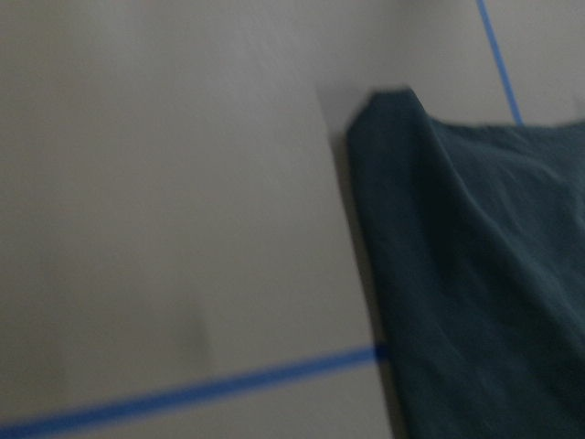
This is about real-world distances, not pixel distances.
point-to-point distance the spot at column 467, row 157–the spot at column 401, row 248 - 0.10 meters.
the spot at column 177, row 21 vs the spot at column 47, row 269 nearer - The spot at column 47, row 269.
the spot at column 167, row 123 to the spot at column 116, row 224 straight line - 0.07 meters.
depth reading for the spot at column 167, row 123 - 0.25 meters.
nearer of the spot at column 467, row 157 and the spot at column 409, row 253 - The spot at column 409, row 253.
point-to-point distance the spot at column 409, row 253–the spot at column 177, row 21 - 0.21 meters.
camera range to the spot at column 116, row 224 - 0.22 meters.
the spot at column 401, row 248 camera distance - 0.27 meters.
